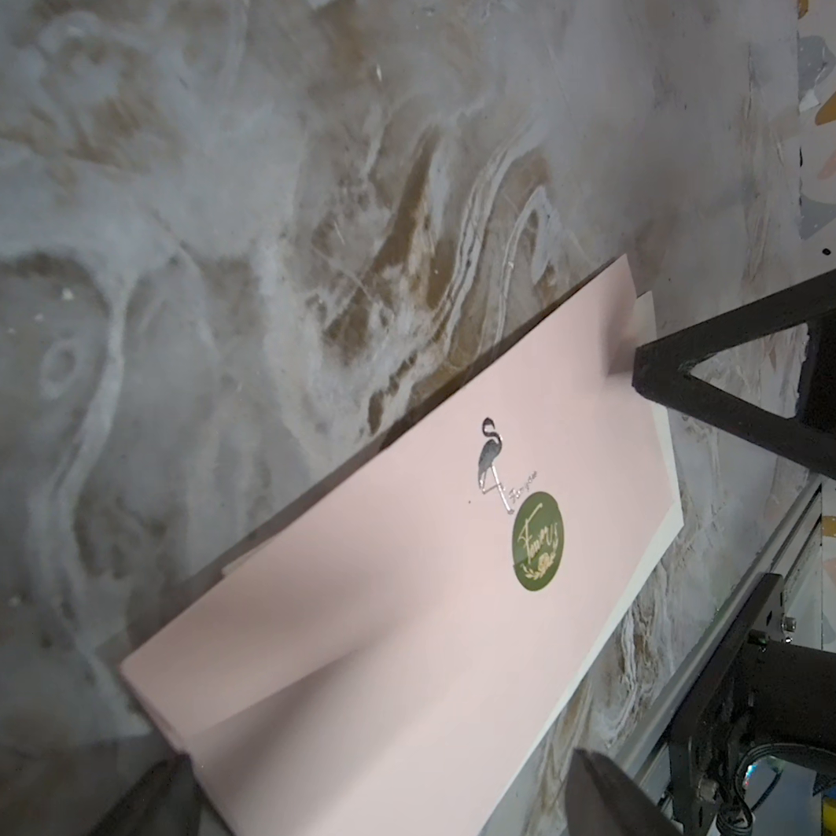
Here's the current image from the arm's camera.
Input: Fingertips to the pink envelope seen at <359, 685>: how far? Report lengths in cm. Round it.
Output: About 3cm.
